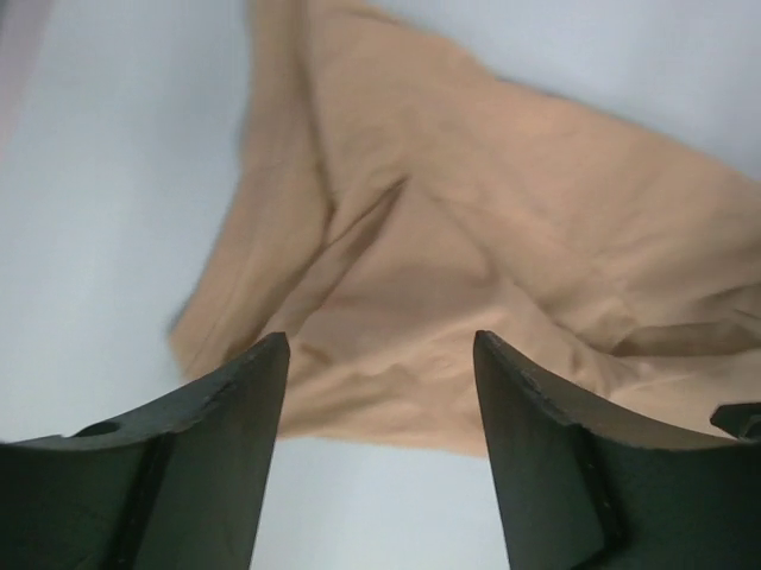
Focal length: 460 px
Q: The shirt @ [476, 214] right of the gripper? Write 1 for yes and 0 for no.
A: 1
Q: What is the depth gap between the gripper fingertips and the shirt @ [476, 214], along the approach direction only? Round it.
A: 0.11 m along the approach axis.
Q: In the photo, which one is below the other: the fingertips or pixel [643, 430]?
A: Pixel [643, 430] appears below the fingertips in the photo.
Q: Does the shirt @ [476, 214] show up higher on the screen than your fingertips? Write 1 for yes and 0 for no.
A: 1.
